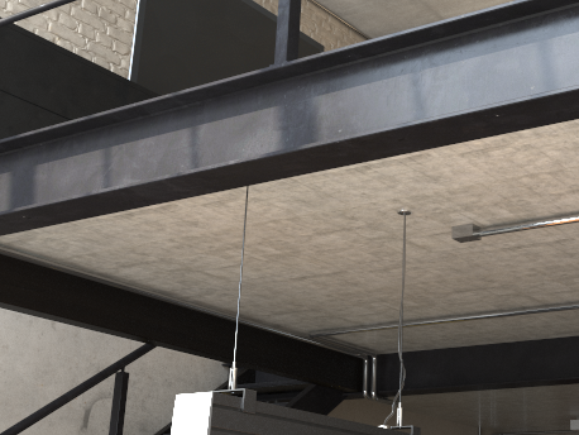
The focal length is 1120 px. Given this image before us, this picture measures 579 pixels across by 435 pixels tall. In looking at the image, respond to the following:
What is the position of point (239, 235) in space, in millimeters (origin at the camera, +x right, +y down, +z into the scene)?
(-181, 65, 4156)

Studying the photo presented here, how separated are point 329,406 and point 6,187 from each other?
126 inches

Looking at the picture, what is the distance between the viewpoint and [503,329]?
552 cm

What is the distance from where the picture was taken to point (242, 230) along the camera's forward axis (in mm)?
4090

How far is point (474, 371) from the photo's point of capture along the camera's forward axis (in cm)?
590

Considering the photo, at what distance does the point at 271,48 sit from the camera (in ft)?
18.1

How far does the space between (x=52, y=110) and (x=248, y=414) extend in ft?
5.21

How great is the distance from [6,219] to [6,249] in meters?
1.14

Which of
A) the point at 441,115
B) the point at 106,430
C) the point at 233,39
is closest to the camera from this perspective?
the point at 441,115

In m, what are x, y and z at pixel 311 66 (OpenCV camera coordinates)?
(0.05, -0.37, 2.72)

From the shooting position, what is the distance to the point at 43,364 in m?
5.88

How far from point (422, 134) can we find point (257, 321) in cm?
324

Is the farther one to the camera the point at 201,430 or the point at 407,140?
the point at 201,430

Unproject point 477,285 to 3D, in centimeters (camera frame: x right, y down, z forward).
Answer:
(79, 28, 469)

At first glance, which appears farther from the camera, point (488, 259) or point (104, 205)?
point (488, 259)

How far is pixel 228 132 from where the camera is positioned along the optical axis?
288 centimetres

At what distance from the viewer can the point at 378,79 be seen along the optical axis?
2.62 meters

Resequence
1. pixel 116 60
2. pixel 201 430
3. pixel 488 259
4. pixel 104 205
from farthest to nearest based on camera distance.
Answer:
pixel 116 60, pixel 488 259, pixel 104 205, pixel 201 430

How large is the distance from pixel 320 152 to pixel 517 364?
344 cm

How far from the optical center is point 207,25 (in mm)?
5157

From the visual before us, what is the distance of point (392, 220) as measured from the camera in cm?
387

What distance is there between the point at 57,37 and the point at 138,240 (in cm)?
234

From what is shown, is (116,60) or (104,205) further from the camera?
(116,60)
